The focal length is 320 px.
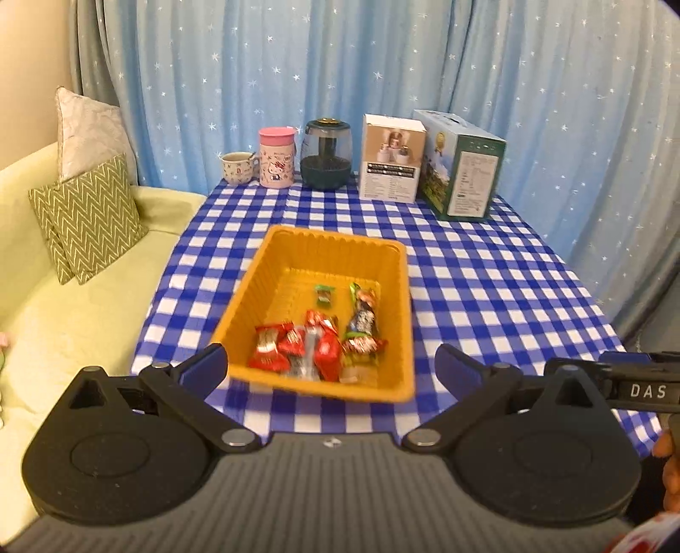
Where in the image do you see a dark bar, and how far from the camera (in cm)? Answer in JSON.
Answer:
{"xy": [361, 317], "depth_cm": 42.5}

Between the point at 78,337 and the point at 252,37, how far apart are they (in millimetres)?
1084

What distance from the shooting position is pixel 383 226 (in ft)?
2.125

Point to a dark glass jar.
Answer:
(327,154)

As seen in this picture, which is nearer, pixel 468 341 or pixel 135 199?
pixel 468 341

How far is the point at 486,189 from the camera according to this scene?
638 millimetres

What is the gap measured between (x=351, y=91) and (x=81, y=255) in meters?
1.096

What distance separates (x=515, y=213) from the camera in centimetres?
75.6

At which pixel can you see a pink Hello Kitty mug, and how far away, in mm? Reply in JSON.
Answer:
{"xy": [277, 158], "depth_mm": 723}

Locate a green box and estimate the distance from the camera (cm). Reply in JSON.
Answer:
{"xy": [463, 172], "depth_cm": 61.0}

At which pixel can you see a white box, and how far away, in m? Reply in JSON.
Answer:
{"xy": [392, 158], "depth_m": 0.678}

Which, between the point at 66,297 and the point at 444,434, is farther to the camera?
the point at 66,297

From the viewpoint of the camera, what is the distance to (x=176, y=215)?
114.5 centimetres

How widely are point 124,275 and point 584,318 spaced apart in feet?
4.323

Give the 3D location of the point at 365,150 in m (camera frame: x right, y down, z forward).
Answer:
(0.077, -0.265, 0.673)

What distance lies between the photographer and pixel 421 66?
0.702m

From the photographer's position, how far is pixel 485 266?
56.3 centimetres

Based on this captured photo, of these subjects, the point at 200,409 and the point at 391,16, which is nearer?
the point at 200,409

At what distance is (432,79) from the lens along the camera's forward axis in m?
0.742

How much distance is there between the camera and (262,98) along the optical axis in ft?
3.067

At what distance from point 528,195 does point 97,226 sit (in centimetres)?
155.0

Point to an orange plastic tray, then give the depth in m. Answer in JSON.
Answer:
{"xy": [272, 272], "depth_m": 0.473}

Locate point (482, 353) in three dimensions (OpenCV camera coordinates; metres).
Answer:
(0.217, 0.120, 0.406)
